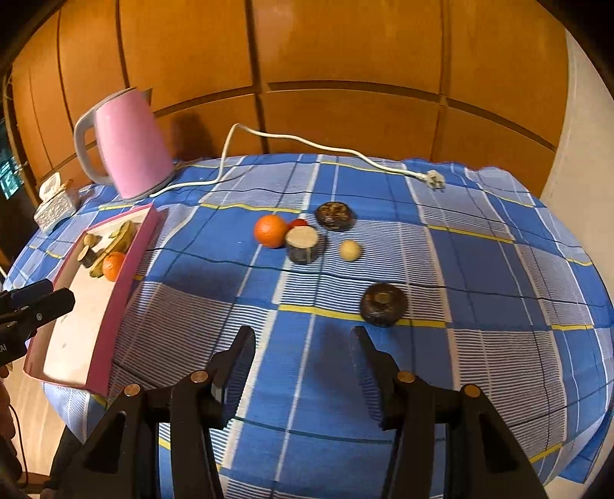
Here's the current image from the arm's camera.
The z-distance from the camera to pixel <171, 228> is 29.8 cm.
The z-distance from the camera to pixel <197, 451> is 4.3 cm.
The z-distance from the camera to pixel <146, 160> is 35.5 cm.
The z-distance from the camera to pixel <269, 235> is 25.6 cm.
The z-distance from the camera to pixel <295, 421> is 14.5 cm.
The z-distance from the camera to pixel <271, 258> is 26.5 cm.
In this image, the depth of pixel <398, 334> is roughly 19.2 cm.
Pixel <295, 421> and pixel <146, 160> sit about 49.0 cm from each other.
